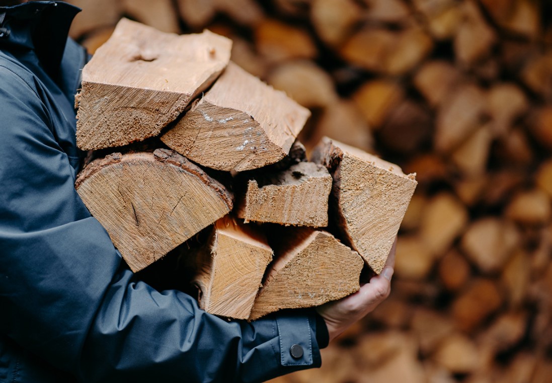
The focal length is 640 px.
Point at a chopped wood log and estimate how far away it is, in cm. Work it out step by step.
Location: (150, 202)
Endpoints: (79, 195), (231, 209)
Size in pixels = √((231 - 79)² + (209 - 195)²) = 153 px
True size ≈ 15.0 cm
Depth = focal length · true size / size in pixels = 640 · 15.0 / 153 = 62.7 cm
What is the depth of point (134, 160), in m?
0.62
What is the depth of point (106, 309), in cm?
61.4
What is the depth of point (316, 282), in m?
0.69
